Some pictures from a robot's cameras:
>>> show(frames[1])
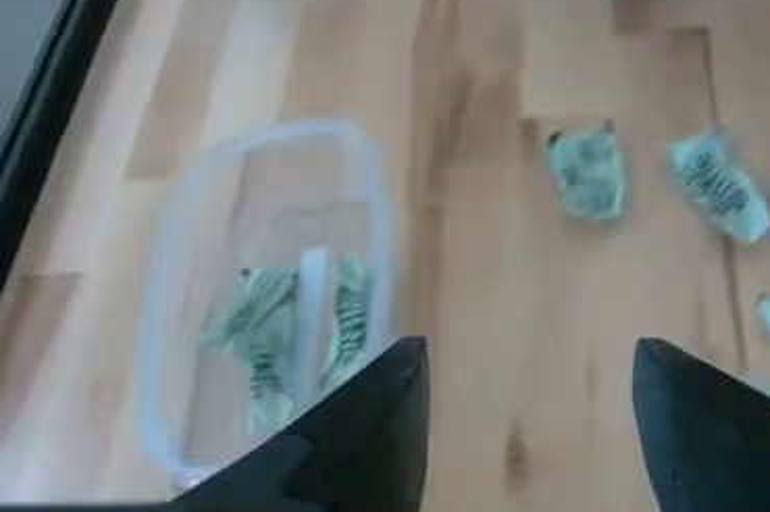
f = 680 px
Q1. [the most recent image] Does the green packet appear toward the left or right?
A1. right

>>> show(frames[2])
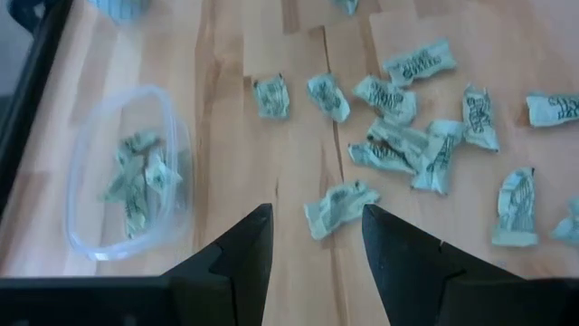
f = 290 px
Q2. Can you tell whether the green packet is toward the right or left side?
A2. right

